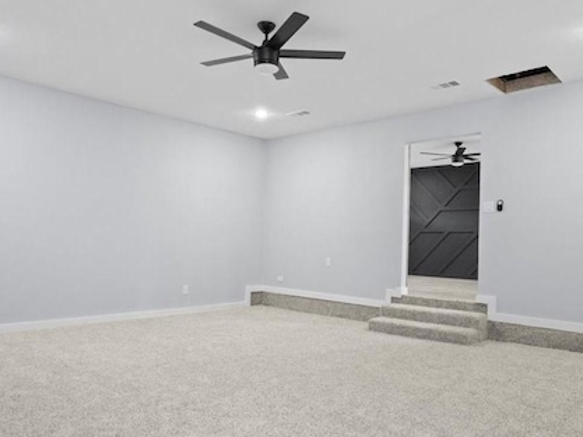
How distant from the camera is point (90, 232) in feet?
19.0

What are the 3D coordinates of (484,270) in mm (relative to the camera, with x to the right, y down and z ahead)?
(2310, 622, 5334)

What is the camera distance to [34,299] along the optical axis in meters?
5.31

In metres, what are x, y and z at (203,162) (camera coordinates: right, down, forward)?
(-1.33, -0.84, 7.06)

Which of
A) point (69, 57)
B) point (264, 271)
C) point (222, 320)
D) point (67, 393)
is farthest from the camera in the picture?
point (264, 271)

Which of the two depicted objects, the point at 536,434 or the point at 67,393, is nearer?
the point at 536,434

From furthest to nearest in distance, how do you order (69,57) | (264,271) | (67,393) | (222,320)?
(264,271)
(222,320)
(69,57)
(67,393)

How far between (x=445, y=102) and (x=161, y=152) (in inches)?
153

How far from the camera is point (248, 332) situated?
528cm

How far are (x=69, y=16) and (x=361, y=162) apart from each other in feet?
13.5

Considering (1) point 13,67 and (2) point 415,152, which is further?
(2) point 415,152

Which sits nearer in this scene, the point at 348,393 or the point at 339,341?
the point at 348,393

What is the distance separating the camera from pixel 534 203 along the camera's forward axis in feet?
16.5

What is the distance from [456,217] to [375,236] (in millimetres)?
3690

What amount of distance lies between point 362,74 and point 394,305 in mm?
2925

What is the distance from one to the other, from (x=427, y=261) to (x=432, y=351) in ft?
18.1

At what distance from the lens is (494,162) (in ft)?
17.7

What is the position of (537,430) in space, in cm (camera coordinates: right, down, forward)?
(141, 121, 249)

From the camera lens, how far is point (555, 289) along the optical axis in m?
4.81

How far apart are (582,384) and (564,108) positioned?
3.00 meters

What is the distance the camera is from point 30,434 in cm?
242

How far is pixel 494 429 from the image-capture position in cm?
251

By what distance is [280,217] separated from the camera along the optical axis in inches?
300
